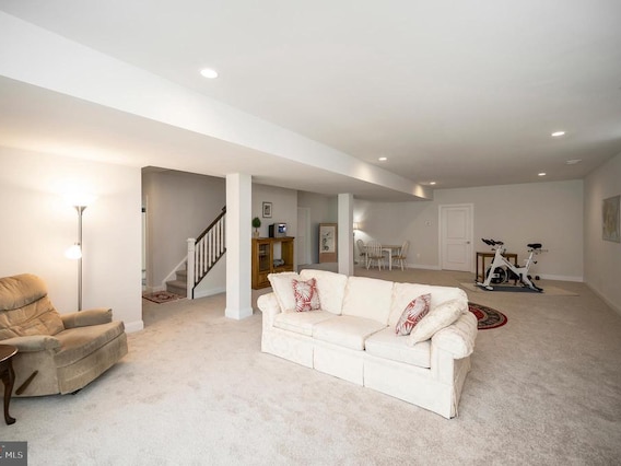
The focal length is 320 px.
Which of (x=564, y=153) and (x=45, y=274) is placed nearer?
(x=45, y=274)

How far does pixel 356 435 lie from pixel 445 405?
2.41 ft

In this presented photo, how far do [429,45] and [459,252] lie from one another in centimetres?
881

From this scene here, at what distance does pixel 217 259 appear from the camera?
656cm

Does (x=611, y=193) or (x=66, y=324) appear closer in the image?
(x=66, y=324)

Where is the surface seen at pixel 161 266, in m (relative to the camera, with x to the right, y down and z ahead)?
(-3.33, 0.74, 6.97)

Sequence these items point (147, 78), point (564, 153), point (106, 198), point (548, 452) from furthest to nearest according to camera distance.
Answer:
point (564, 153) > point (106, 198) > point (147, 78) > point (548, 452)

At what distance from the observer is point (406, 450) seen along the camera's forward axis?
205 centimetres

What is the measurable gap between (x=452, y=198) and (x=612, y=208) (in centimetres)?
474

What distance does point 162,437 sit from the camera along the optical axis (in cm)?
213

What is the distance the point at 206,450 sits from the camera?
6.62 feet

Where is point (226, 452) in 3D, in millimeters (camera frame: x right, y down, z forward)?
(-533, 1389, 1999)

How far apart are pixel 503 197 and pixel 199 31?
944 cm

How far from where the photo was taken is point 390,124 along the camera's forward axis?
148 inches

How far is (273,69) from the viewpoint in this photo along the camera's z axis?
2.44 metres

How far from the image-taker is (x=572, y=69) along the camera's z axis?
252cm

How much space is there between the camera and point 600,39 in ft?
6.97

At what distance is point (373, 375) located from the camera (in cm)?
278

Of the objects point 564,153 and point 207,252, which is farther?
point 207,252

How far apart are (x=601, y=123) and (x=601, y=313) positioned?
3.27 metres

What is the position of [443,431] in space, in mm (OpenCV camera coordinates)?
(923, 1384, 2245)

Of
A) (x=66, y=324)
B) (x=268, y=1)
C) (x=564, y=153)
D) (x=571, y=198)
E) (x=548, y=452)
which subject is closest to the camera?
(x=268, y=1)

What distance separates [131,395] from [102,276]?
80.2 inches
